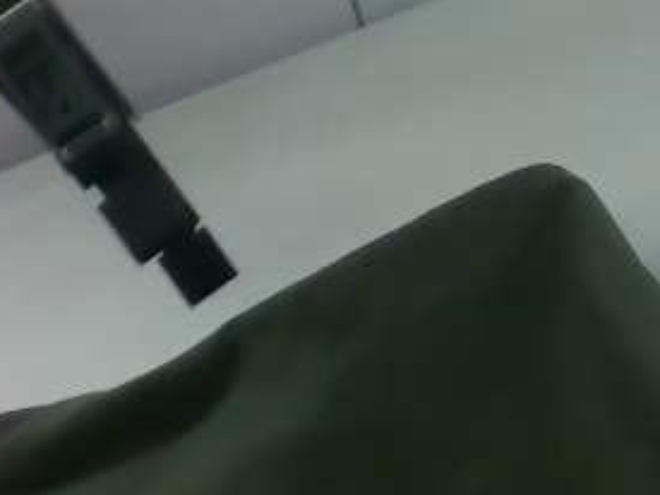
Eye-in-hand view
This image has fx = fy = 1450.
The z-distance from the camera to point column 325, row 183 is 68.9cm.
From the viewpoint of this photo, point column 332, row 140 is 73.5cm away.
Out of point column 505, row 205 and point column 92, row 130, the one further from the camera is point column 505, row 205.
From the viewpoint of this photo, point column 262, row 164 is 73.3cm away.
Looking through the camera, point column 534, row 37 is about 77.6cm away.
